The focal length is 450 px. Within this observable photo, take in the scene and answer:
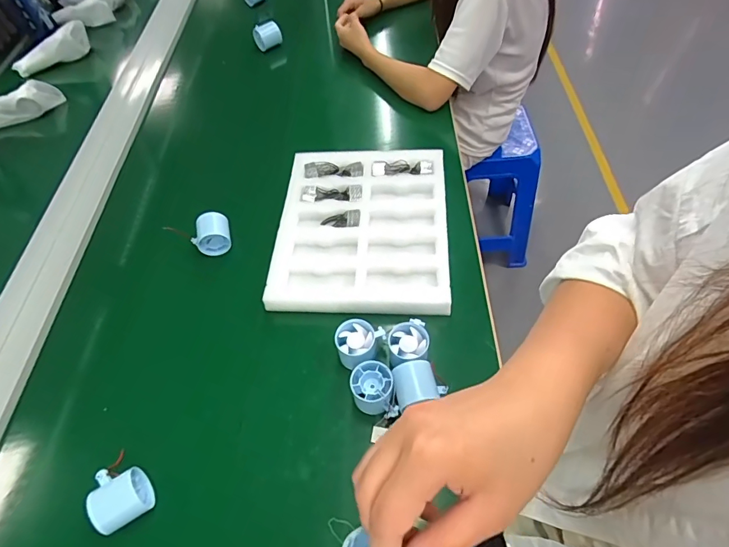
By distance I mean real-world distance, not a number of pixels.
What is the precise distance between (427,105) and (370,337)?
58.6 cm

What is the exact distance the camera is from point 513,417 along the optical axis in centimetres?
21.5

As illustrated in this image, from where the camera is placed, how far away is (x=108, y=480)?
1.779ft

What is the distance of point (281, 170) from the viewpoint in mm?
1529

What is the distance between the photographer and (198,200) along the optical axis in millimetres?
1612

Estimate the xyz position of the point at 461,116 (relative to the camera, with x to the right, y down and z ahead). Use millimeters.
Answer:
(249, -401, 1141)

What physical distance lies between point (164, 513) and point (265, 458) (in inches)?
6.14

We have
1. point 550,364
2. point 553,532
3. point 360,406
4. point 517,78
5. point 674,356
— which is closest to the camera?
point 674,356

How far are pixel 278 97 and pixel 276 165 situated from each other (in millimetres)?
253

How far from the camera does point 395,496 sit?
0.203 m

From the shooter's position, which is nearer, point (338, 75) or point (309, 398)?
point (309, 398)

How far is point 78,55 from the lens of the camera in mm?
1213

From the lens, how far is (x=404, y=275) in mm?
706

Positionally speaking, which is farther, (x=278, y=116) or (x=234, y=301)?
(x=278, y=116)

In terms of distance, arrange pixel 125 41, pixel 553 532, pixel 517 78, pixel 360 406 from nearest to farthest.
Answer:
pixel 553 532, pixel 360 406, pixel 517 78, pixel 125 41

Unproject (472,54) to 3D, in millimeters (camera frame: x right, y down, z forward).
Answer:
(238, -483, 984)

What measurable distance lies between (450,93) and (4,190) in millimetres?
1113

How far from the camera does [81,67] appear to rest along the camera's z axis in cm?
127.4

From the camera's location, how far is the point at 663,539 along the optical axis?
0.774 ft

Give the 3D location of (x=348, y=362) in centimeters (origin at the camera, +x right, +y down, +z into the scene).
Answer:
(-2.2, 12.5, 62.5)

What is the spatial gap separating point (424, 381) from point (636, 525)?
322 millimetres

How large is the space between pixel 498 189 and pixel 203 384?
1.560m

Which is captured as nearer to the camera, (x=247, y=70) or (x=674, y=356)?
(x=674, y=356)
